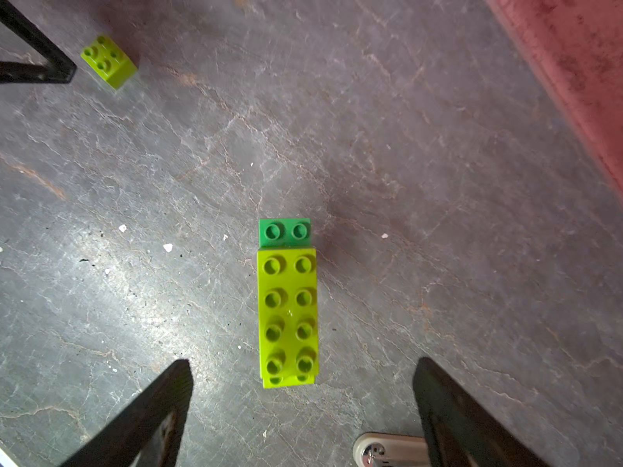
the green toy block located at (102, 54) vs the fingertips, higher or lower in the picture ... higher
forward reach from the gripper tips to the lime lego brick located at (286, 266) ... 0.052 meters
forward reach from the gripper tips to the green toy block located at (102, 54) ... 0.231 meters
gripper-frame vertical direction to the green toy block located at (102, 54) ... up
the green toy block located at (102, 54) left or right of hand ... left
